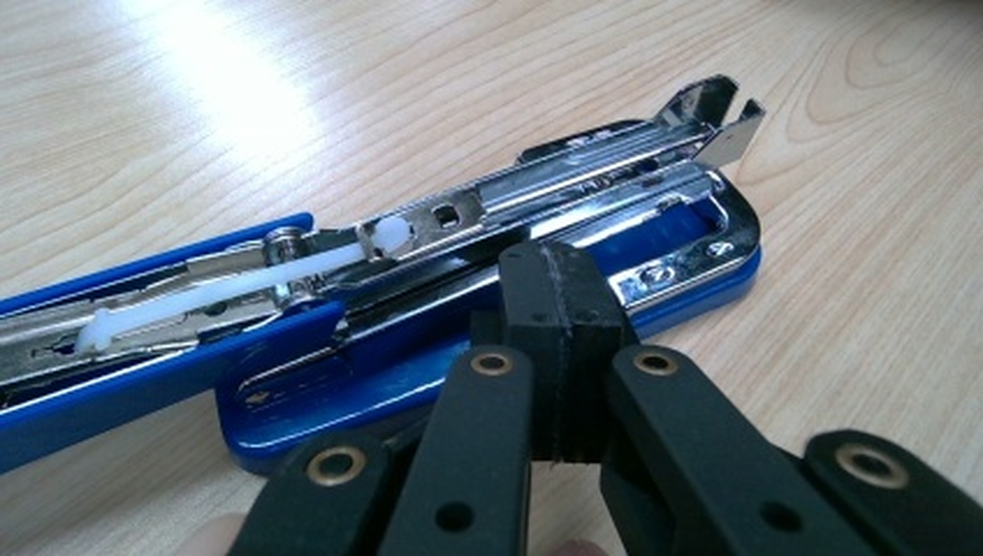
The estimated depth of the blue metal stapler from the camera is 8.8 cm.
